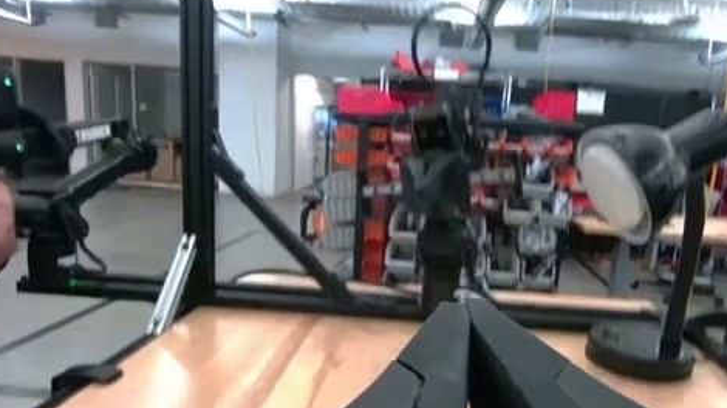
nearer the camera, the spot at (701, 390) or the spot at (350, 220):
the spot at (701, 390)
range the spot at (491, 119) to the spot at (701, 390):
1.76 metres
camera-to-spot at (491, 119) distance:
2.17 metres
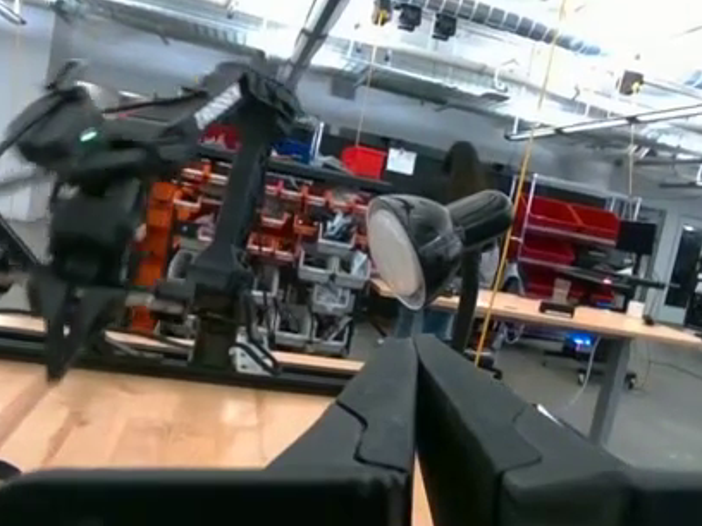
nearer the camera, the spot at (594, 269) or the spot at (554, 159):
the spot at (594, 269)
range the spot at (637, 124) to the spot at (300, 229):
4.26 metres
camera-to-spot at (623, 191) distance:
5.24 metres
